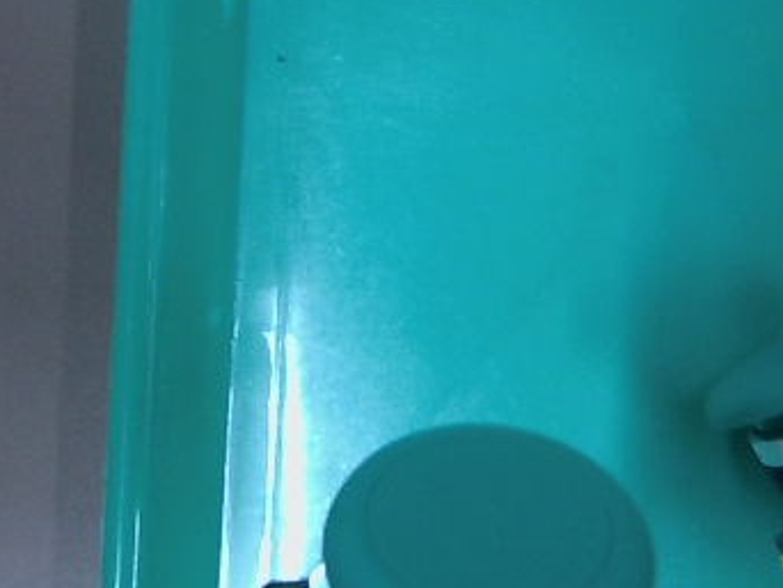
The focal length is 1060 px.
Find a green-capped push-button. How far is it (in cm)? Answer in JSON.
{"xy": [486, 552], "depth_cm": 13.2}
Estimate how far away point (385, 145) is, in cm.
25.7
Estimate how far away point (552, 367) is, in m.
0.250
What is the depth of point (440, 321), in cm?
25.5
